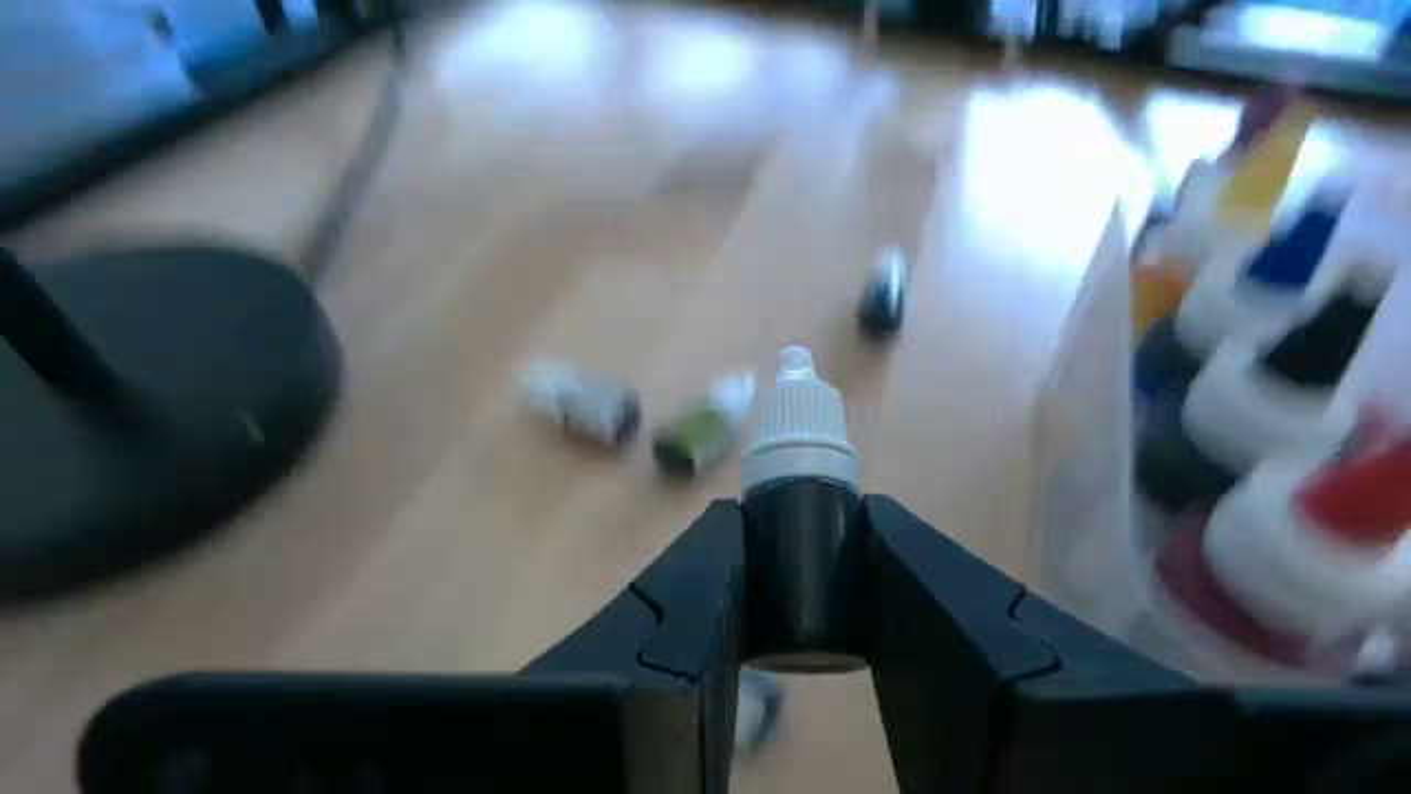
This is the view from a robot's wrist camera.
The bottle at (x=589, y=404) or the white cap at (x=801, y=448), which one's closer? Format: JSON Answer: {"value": "white cap"}
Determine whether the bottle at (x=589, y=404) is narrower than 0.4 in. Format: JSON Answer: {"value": false}
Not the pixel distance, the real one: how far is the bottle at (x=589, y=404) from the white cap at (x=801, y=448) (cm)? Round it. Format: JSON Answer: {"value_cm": 15}
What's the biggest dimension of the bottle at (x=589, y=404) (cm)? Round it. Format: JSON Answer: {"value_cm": 5}
